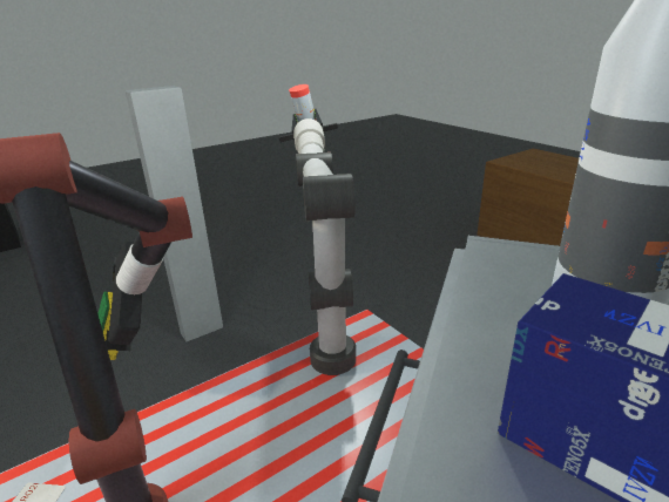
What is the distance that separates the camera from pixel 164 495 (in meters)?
0.536

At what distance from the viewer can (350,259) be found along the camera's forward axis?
2548mm

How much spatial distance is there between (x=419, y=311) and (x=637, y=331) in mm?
1907

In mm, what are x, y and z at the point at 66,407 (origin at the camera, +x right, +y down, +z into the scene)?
(-941, 551, 1630)

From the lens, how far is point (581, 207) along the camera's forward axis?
306 mm

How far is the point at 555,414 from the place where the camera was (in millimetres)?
220

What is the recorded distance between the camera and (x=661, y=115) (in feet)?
0.830

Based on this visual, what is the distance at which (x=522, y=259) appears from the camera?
1.405 feet

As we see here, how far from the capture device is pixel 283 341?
191.7cm

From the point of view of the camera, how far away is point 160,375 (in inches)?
69.22

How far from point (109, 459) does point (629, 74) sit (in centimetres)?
52.6

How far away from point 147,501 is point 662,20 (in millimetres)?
614

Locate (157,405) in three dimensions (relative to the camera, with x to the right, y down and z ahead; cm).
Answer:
(-27.0, 23.7, 70.9)

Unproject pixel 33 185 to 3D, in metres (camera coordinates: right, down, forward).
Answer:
(-0.261, -0.056, 0.405)

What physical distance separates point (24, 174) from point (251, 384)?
463 mm

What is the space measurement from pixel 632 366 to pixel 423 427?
114mm

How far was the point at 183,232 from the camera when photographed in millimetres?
580

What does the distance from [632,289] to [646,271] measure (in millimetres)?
15
